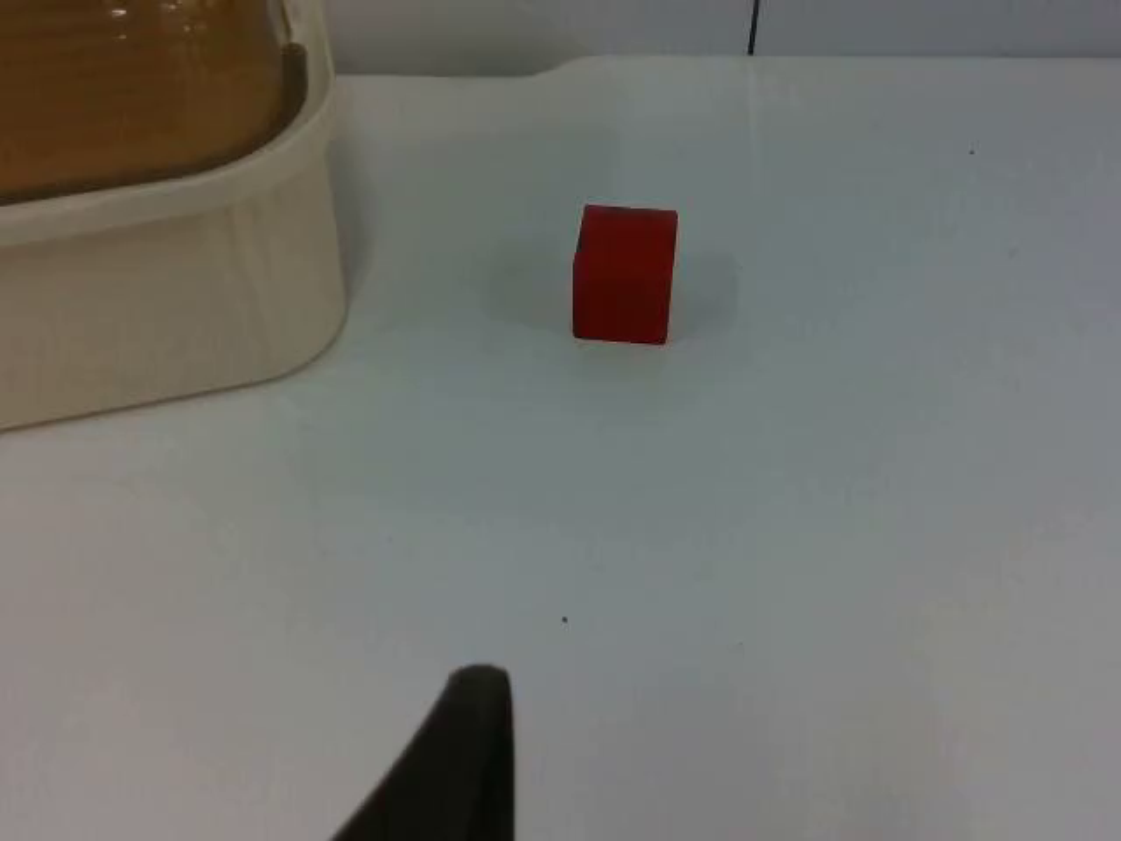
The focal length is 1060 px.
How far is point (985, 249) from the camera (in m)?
0.591
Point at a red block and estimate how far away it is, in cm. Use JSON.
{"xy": [626, 274], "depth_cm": 51.2}
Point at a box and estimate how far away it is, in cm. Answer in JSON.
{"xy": [167, 298], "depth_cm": 47.0}
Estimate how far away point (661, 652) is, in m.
0.430
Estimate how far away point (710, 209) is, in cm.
62.0
